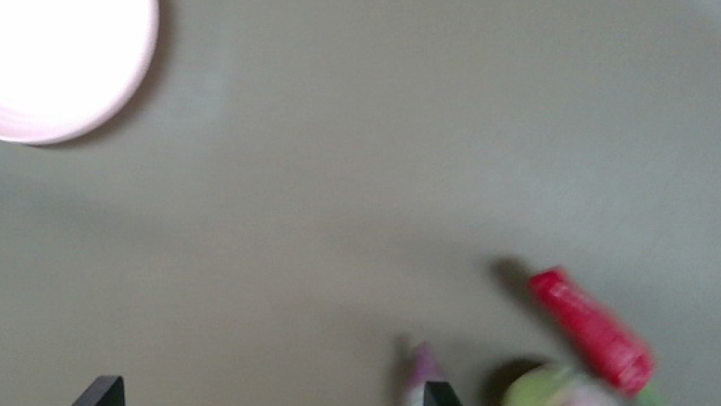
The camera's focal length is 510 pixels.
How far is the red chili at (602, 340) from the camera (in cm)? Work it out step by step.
Physical size ~ 11.9 cm
Opposite edges: (533, 276), (647, 382)
Size in the image = sqrt((647 - 533)**2 + (382 - 276)**2) = 156 px
Distance = focal length * physical size / size in the image = 510 * 11.9 / 156 = 38.9 cm
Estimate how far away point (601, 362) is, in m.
0.383
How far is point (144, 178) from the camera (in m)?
0.404
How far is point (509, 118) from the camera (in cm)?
39.9
